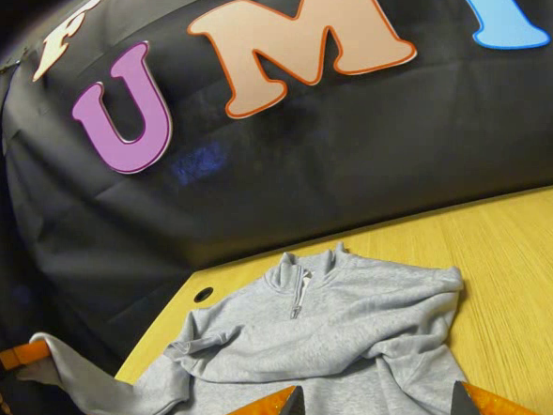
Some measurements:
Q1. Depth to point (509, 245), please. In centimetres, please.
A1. 35.0 cm.

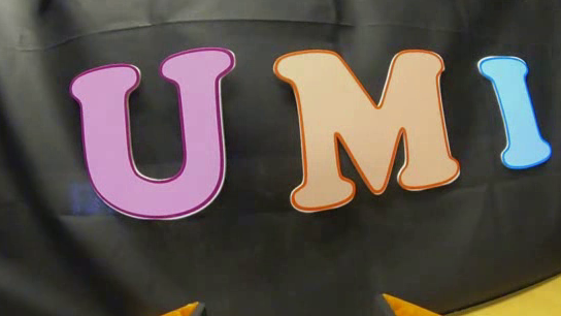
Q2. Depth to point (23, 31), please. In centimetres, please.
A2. 50.6 cm.

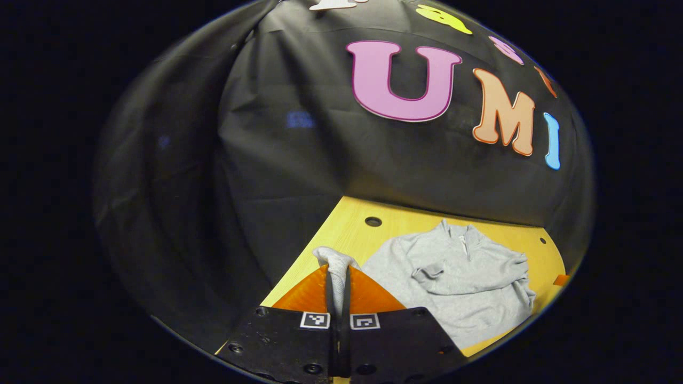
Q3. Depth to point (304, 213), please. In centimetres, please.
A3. 61.5 cm.

